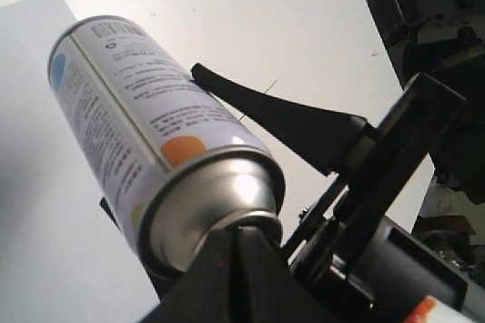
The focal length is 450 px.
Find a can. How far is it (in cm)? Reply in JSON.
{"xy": [182, 171], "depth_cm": 12.6}
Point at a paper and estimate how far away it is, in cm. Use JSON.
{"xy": [45, 282], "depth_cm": 26.1}
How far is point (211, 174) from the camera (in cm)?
12.9
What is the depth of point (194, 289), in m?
0.084
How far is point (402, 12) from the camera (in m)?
3.171
